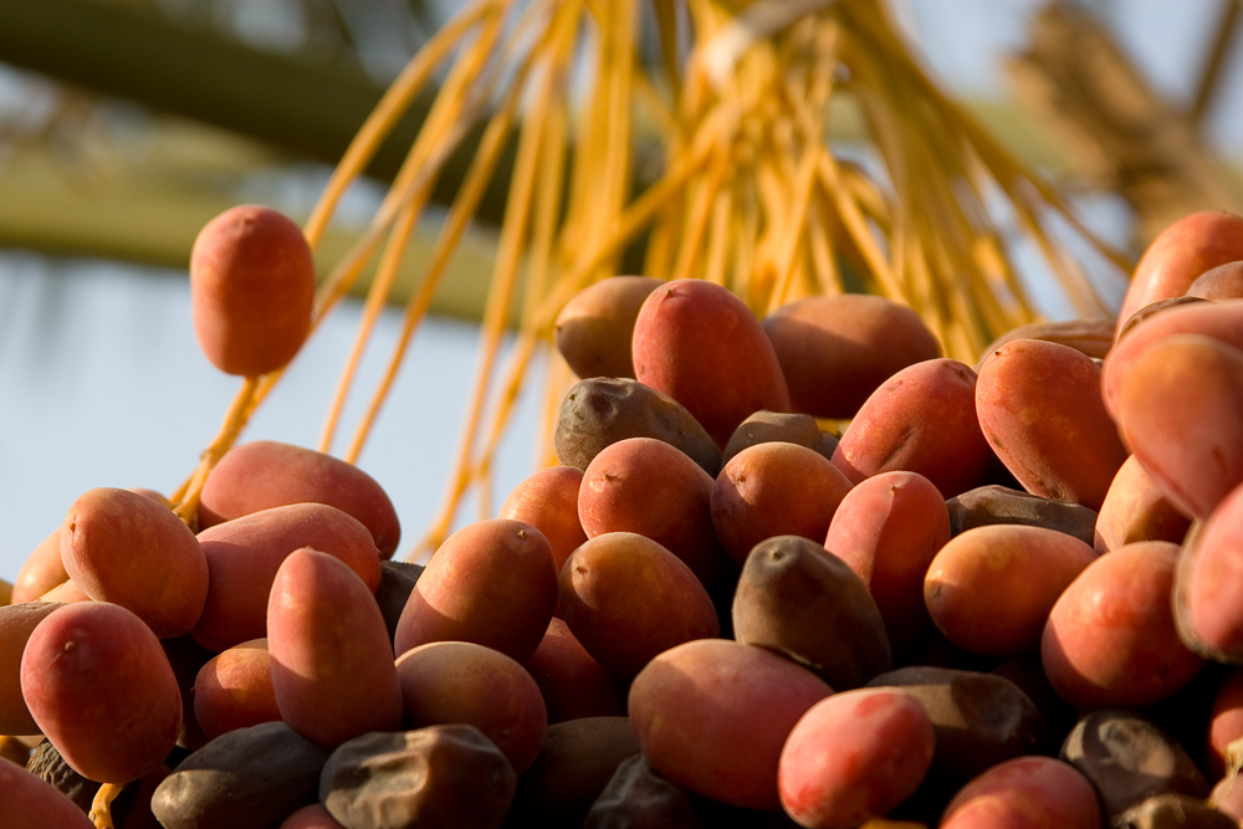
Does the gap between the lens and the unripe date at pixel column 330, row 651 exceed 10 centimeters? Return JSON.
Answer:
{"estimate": true}
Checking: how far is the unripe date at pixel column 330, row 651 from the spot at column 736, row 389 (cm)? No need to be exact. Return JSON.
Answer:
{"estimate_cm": 14}
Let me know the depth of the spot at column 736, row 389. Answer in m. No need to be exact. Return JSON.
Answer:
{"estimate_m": 0.44}
